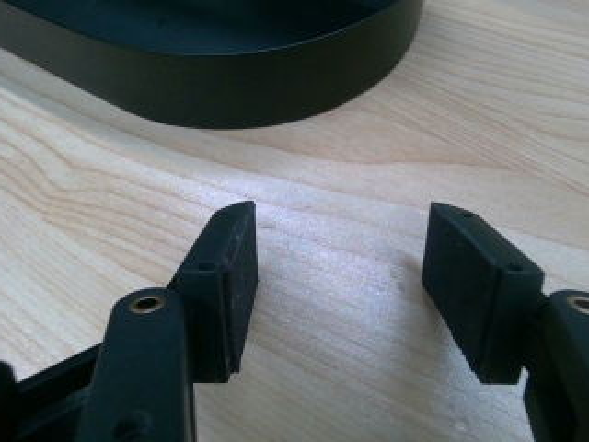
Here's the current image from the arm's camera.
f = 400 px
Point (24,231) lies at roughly 11.9 cm from the camera.
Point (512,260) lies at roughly 6.7 cm from the camera.
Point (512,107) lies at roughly 13.8 cm from the camera.
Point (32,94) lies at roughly 14.8 cm from the camera.
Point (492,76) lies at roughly 14.6 cm from the camera.
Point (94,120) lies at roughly 14.0 cm from the camera.
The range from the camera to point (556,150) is 12.8 cm.
